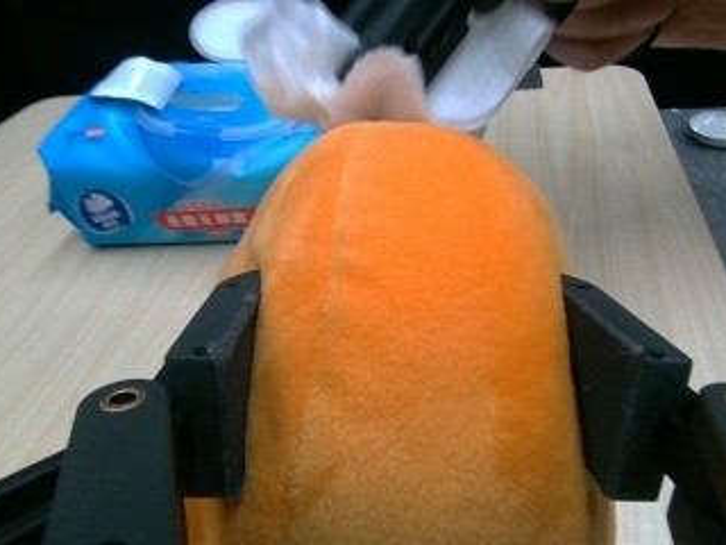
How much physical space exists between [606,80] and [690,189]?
0.485ft

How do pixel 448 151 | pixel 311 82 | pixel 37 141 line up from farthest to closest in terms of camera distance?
pixel 37 141 → pixel 311 82 → pixel 448 151

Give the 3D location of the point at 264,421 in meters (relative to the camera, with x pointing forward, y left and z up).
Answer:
(0.078, 0.016, -0.024)

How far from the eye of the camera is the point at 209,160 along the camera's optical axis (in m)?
0.252

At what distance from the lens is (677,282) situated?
22.4 centimetres

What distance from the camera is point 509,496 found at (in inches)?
2.76

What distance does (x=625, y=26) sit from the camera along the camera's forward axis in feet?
0.617

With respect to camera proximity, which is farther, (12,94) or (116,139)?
(12,94)

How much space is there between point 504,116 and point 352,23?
24.7cm

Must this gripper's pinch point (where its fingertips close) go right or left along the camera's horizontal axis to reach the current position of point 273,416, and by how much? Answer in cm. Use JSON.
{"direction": "left", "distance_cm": 1.8}

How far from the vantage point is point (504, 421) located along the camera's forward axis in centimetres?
7.4

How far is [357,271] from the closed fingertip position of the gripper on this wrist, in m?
0.025

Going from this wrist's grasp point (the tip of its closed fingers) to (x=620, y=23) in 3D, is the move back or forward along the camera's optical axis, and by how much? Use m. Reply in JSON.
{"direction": "forward", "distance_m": 0.080}

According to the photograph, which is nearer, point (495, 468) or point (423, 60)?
point (495, 468)

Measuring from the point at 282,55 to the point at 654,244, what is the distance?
0.680ft

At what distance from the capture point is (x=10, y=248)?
12.77 inches

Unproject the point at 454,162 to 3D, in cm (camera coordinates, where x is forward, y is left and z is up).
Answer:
(9.7, -1.8, 2.2)

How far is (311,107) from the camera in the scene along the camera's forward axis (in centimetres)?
13.2

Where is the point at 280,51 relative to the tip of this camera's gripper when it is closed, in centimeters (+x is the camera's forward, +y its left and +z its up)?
(1.5, 2.4, 5.1)

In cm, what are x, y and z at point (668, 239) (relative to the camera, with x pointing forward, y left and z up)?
(24.5, -15.2, 1.6)

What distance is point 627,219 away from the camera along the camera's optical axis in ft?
0.852

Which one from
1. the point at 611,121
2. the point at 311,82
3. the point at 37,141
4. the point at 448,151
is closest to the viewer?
the point at 448,151

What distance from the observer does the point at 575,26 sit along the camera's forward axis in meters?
0.189

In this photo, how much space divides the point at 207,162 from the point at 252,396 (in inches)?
7.75

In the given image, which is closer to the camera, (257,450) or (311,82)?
(257,450)

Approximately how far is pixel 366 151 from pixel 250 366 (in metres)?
0.046

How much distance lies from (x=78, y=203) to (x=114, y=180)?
0.109 ft
